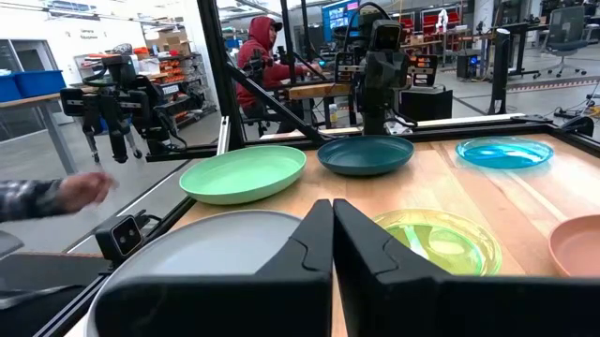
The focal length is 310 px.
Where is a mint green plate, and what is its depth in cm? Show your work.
Pixel: (242, 176)
Opposite edges: (181, 188), (305, 163)
Size in the image = √((305 − 181)² + (188 − 163)²) = 126 px
True size ≈ 24.2 cm
Depth = focal length × true size ÷ size in the image = 310 × 24.2 ÷ 126 = 59.5 cm
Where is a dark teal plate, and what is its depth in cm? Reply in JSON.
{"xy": [366, 154], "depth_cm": 65.7}
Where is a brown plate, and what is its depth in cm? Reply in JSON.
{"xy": [574, 240], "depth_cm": 34.2}
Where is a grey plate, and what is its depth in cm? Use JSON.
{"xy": [228, 243], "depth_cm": 41.1}
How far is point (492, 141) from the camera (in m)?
0.648
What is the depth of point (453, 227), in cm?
39.4
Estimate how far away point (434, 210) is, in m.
0.437
